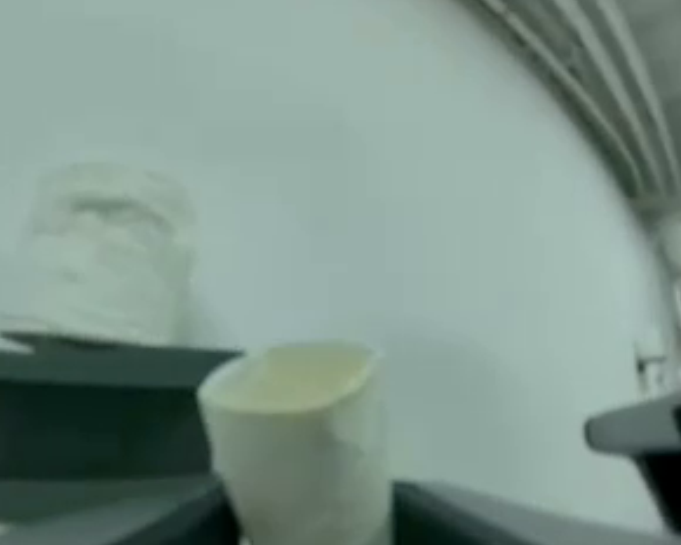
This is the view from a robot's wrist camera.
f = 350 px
### Which is nearer to the camera, would you say: pixel x=402, y=12 or the holder seen at x=88, y=402?
the holder seen at x=88, y=402

### Is pixel x=297, y=132 nearer than 6 in to the camera or not? Reply YES or NO.
NO

### Is pixel x=569, y=421 farther from the camera than pixel x=423, y=41, or is it the other way around?
pixel x=423, y=41

### Distance, the holder seen at x=88, y=402 to pixel x=402, y=12, in inches?
36.2 in

### Range to pixel x=10, y=205, in inches?
8.1 in

